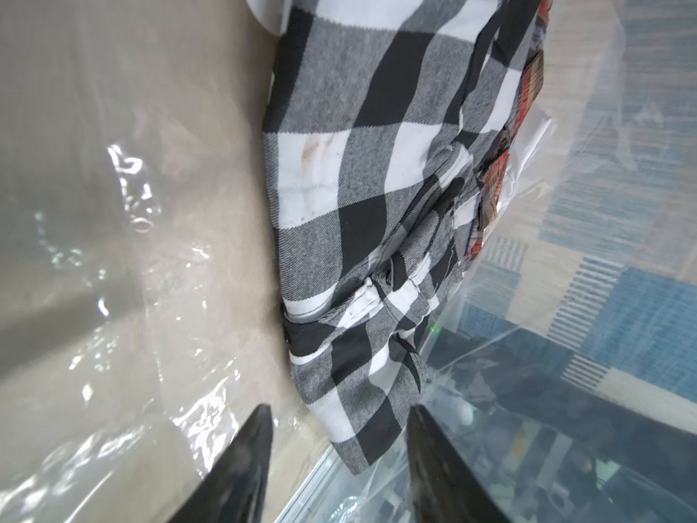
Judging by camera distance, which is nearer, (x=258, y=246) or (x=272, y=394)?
(x=258, y=246)

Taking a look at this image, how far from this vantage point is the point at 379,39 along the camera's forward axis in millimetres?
108

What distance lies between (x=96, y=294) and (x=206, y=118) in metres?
0.064

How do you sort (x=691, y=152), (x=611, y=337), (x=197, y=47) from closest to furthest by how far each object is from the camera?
(x=197, y=47) < (x=691, y=152) < (x=611, y=337)

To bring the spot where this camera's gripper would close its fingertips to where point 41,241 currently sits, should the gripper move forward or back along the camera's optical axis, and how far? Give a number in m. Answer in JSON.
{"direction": "back", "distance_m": 0.019}

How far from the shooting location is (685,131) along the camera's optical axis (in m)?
0.436

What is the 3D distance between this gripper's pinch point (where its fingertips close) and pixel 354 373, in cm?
13.1

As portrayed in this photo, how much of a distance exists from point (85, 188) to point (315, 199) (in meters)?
0.077

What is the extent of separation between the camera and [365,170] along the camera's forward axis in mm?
144

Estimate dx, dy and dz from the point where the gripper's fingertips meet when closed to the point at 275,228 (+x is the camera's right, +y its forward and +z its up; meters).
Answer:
(-0.033, 0.034, 0.062)

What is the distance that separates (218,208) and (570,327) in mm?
758

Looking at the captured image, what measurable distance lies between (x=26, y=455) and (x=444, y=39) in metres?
0.214

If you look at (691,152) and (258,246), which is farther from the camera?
(691,152)

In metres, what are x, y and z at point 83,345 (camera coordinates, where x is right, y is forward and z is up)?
(-0.085, 0.093, -0.025)

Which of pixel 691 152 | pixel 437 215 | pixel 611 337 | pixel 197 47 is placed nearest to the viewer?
pixel 197 47

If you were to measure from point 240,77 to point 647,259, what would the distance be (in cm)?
70.6

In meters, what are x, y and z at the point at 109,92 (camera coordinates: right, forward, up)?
(-0.065, 0.078, 0.043)

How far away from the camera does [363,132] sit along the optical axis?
12.9cm

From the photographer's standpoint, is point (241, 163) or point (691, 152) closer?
point (241, 163)

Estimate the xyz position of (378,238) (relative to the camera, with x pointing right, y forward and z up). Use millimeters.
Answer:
(19, 182, 14)

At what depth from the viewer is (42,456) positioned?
0.095 meters

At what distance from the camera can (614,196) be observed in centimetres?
51.1

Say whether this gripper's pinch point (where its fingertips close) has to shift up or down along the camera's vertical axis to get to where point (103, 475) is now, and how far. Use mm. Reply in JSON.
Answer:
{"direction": "down", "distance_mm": 28}

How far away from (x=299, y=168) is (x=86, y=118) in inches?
2.55

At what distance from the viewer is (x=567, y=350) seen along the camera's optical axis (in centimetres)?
65.7

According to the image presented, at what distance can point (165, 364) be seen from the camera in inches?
4.68

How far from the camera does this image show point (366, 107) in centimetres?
12.2
